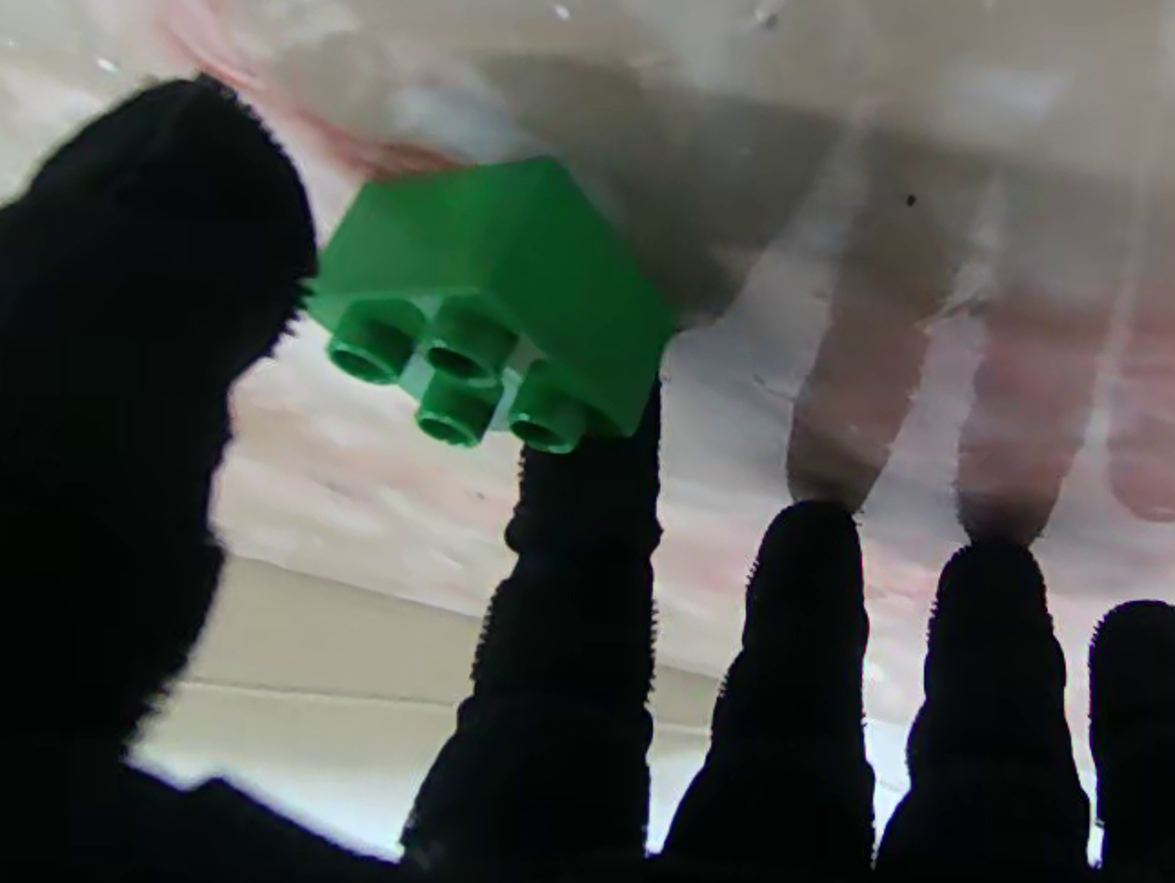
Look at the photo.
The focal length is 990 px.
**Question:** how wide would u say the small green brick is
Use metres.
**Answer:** Side to side, the width of the small green brick is about 0.042 meters.

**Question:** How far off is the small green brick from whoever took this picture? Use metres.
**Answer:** Looking through the camera, the small green brick is about 0.112 meters away.

